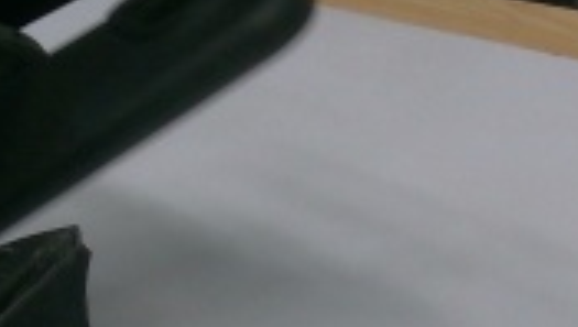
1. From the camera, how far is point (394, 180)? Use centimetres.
~35.4cm
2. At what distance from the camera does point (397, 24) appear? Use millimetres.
~482mm
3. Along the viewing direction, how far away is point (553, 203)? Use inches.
~12.6in
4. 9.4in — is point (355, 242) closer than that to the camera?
nope
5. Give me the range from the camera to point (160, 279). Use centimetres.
~32.7cm
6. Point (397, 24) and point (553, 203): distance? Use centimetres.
~20.1cm
